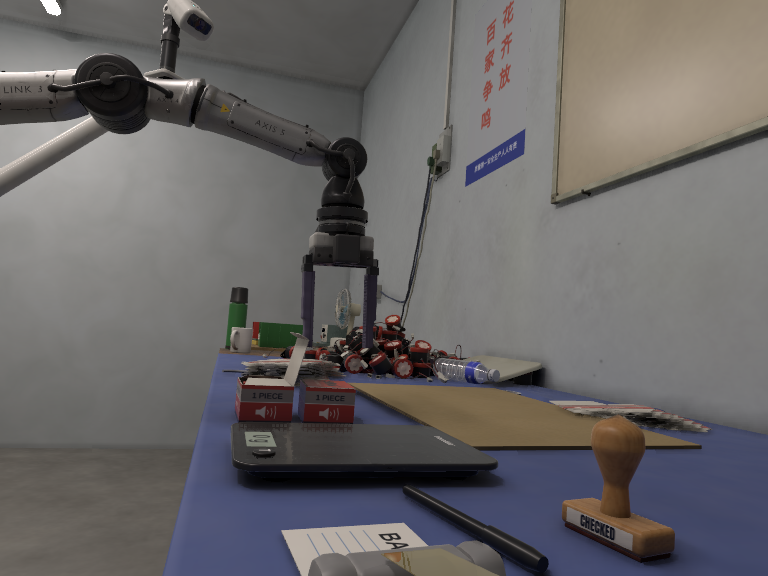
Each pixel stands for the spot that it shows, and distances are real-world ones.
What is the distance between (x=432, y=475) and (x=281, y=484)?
0.121m

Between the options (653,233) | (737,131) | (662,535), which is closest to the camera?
(662,535)

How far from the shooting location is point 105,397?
11.186ft

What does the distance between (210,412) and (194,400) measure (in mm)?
3118

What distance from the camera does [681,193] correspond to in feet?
3.462

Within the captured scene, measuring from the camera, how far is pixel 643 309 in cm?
112.4

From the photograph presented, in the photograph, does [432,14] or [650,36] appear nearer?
[650,36]

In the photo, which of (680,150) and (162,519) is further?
(162,519)

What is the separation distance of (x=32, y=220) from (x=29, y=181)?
250 millimetres

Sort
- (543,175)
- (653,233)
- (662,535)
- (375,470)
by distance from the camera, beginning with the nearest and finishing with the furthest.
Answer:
(662,535)
(375,470)
(653,233)
(543,175)

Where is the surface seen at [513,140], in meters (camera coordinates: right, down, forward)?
(0.423, -0.482, 1.732)

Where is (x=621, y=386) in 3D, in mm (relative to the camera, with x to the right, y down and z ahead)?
(522, 217, 1164)

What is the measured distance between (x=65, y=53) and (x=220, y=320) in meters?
2.008

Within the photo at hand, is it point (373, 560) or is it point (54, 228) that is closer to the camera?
point (373, 560)

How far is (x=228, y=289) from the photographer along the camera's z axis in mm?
3665

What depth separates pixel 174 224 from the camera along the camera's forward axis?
3590 millimetres

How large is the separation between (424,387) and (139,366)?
296.9 cm

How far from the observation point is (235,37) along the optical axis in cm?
339.9

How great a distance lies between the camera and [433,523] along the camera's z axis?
339mm

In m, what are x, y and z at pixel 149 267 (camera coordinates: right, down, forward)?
(-1.563, -0.137, 3.530)

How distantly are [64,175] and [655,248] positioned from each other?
3.559 m

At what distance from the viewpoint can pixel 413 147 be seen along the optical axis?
2743 mm

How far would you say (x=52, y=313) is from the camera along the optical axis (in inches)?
131.99
